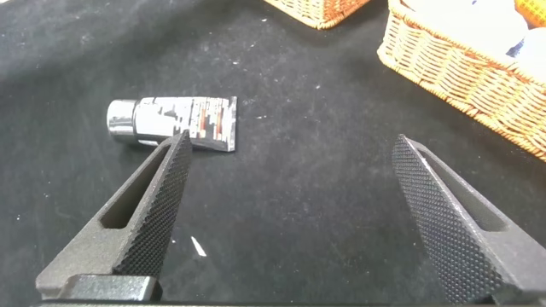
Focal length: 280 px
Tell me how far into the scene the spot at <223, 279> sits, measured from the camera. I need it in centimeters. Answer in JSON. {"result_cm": 22.5}
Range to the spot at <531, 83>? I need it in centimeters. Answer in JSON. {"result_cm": 20.8}
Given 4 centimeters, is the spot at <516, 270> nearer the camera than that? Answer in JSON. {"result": false}
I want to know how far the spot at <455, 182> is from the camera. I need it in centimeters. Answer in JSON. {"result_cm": 9.3}
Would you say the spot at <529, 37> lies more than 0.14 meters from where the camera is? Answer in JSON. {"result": true}
